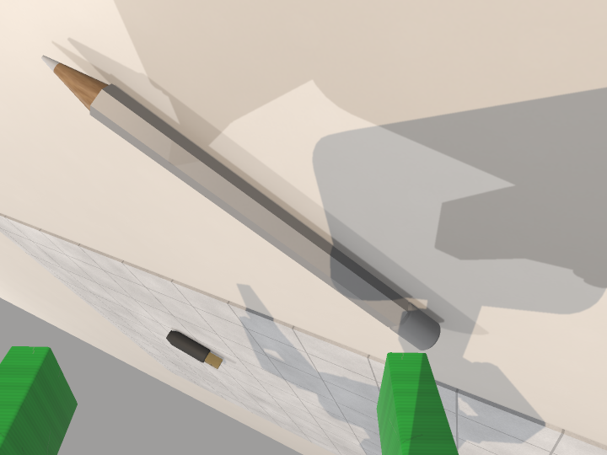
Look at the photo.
Between point 299,421 and the plug at 193,349, the one more in the foreground is the plug at 193,349.
Between point 494,89 and the pencil at 247,205, the one more in the foreground is point 494,89.
Between point 149,348 and point 18,34, the one more in the foreground is point 18,34.
The distance from the camera to point 492,352 comes out to 162 mm.
The plug at 193,349 and the pencil at 247,205 are 261 mm apart.
